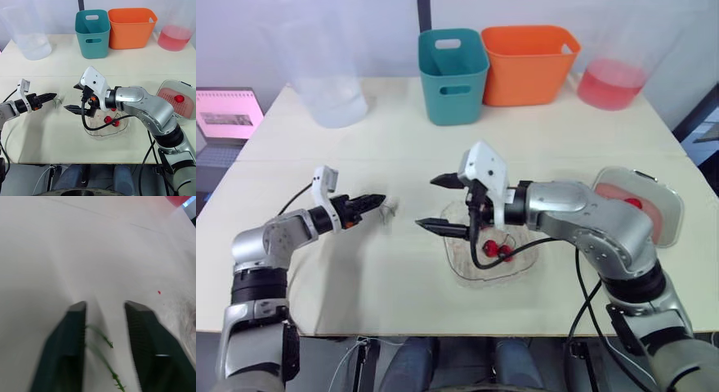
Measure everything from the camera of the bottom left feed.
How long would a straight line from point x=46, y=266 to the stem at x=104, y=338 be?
7.0 cm
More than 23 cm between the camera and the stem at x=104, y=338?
no
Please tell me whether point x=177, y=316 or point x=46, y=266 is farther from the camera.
point x=177, y=316
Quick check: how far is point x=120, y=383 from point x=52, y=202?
17.6 cm
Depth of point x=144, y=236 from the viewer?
28.2 cm
